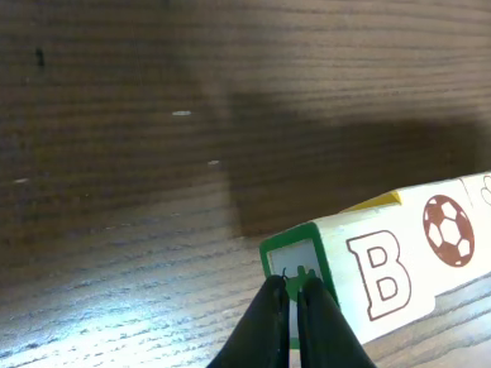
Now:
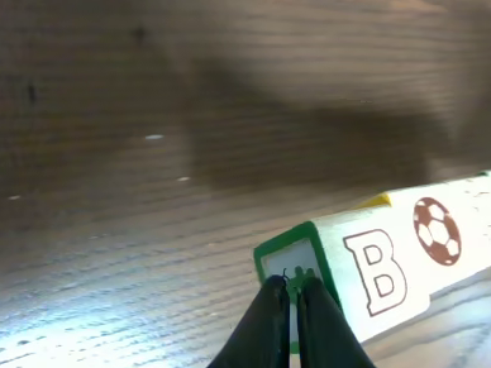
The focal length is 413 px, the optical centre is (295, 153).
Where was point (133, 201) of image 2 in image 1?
[157, 187]
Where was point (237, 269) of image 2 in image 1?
hidden
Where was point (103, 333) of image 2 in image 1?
[122, 335]
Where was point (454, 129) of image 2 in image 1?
out of view
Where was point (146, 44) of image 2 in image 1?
[173, 4]
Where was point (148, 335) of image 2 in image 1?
[172, 338]
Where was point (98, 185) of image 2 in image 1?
[117, 167]
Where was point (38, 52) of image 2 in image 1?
[48, 8]
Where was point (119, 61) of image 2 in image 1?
[142, 22]
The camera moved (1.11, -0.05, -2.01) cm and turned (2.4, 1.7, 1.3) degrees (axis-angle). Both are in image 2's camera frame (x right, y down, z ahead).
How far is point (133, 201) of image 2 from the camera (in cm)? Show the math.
Same point in image 1: (157, 187)
Lens distortion: small
Corrected for the turn = (157, 187) rotated by (-2.4, -1.7, -1.3) degrees = (144, 208)
Parallax in x = 144 - 133 = 11 px
Pixels from centre = 144 - 295 = -151 px
Depth = (focal length × move right - pixels from centre × move ahead) / parallax = (413 × 1.11 - (-151) × (-2.01)) / 11 = (458.43 - 303.51) / 11 = 154.92 / 11 = 14.1 cm
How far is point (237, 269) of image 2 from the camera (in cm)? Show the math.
Same point in image 1: hidden, so can't triangulate
Depth by eye ≈ 15.8 cm
